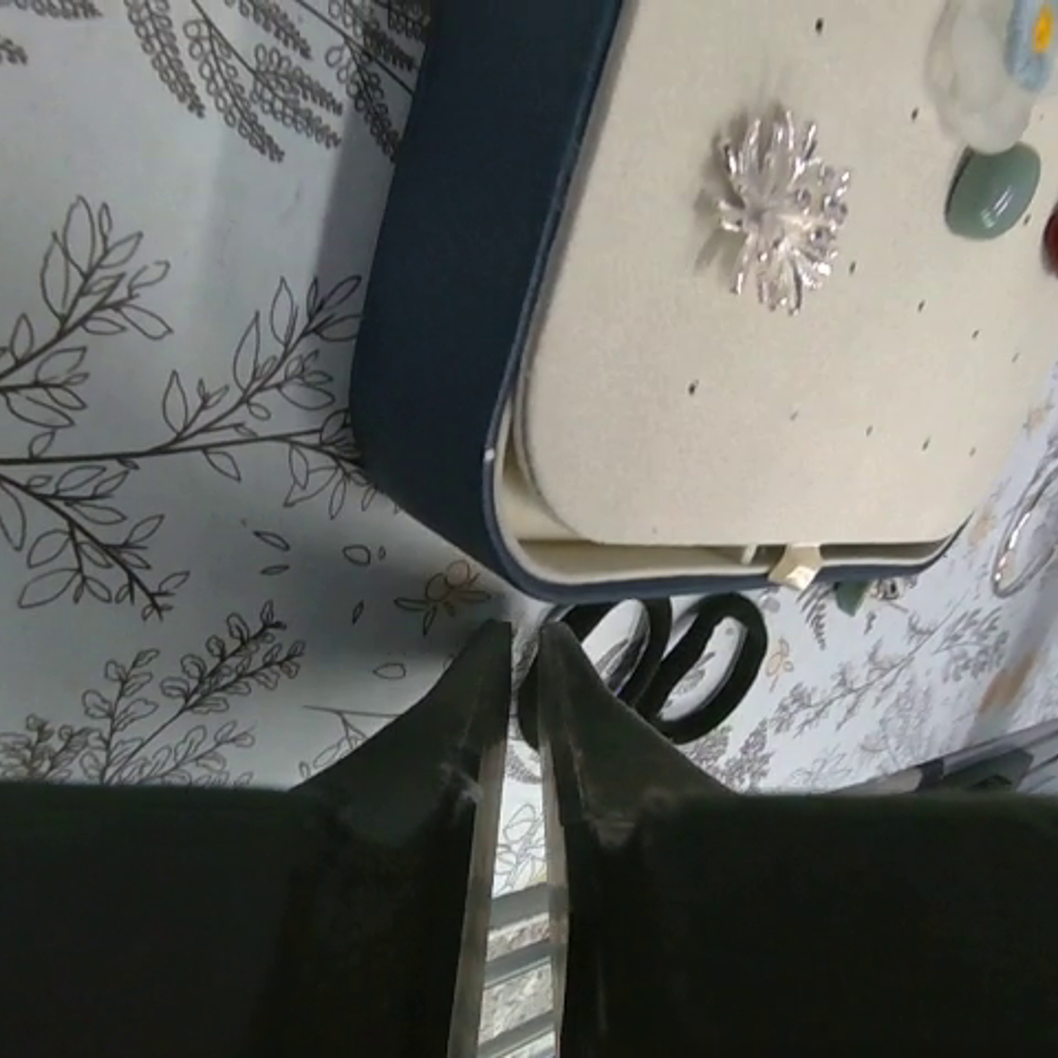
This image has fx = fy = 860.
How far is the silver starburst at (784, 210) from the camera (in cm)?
9.9
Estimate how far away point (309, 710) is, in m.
0.129
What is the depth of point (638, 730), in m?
0.099
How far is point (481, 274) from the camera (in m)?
0.089
